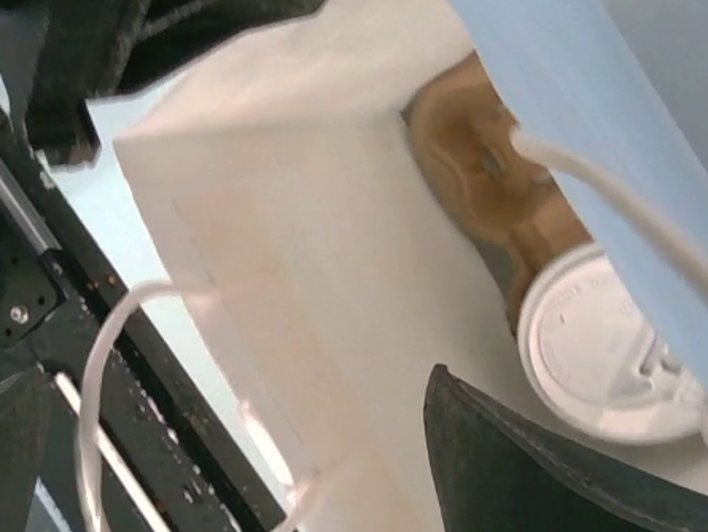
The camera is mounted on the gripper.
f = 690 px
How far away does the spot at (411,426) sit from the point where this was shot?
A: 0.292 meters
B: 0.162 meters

A

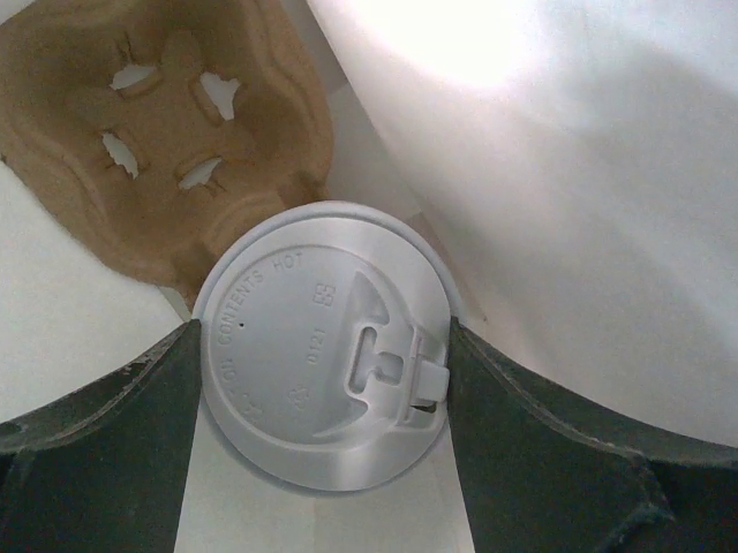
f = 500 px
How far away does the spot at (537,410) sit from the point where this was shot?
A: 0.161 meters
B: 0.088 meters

B

